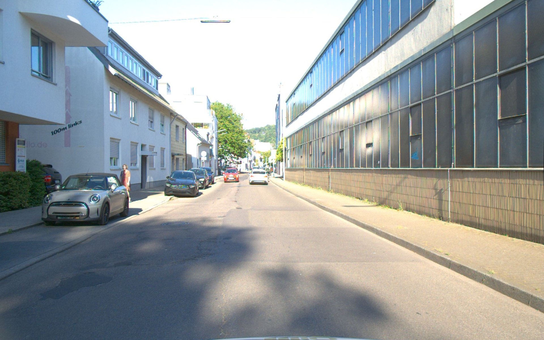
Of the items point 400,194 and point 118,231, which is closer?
point 118,231

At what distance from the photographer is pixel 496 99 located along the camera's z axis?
10.1 m

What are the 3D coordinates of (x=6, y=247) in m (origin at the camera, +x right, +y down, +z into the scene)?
(-5.77, 1.64, 9.77)

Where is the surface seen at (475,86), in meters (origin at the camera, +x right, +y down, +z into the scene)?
(4.64, -1.79, 10.67)

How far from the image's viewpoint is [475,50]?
10.7m

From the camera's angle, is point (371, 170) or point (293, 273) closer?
point (293, 273)

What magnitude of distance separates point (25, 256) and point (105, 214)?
4413 millimetres

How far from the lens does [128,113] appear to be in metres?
27.5

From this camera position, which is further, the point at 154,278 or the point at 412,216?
the point at 412,216

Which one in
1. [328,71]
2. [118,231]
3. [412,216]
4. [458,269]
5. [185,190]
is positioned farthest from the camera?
[328,71]

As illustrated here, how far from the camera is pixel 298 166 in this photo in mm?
41652

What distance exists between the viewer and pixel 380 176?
57.3 feet

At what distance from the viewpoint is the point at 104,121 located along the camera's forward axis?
23.4m

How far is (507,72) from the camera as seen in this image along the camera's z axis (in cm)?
948

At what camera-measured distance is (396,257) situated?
8183 mm

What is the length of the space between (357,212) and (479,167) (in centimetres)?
534

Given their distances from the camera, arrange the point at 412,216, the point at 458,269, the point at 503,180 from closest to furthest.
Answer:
the point at 458,269
the point at 503,180
the point at 412,216

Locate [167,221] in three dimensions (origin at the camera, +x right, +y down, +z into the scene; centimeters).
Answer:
(-338, 161, 1420)

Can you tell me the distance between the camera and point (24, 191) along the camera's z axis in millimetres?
16383

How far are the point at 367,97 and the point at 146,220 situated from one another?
1042cm

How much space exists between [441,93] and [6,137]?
50.0 ft

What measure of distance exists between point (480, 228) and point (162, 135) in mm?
30643

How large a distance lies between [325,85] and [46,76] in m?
16.4
